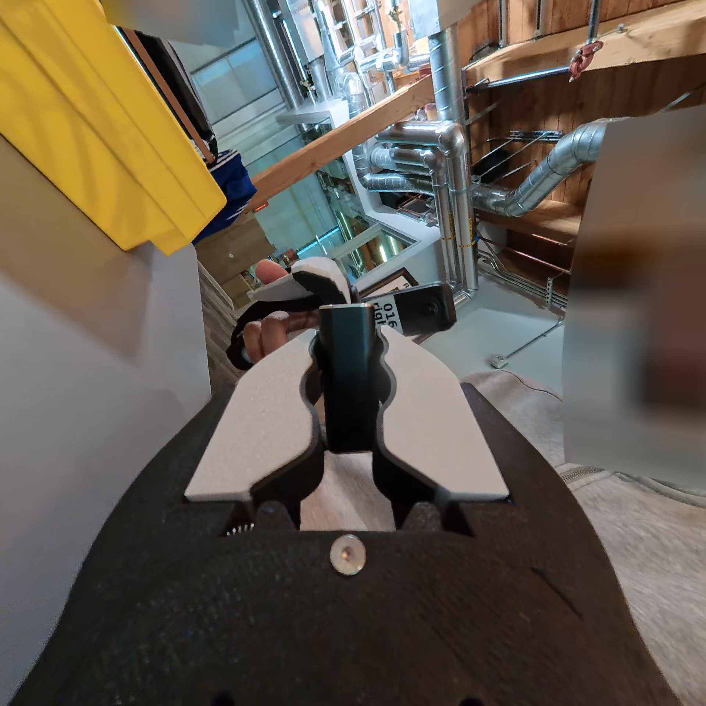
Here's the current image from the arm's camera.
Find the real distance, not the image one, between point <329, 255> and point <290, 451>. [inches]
~172.3 in
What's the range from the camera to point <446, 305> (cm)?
~25.9 cm
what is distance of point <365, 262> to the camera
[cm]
~498.3 cm
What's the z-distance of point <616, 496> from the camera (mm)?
~231 mm
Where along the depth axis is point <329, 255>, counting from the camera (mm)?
~4206 mm
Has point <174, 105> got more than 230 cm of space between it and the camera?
No
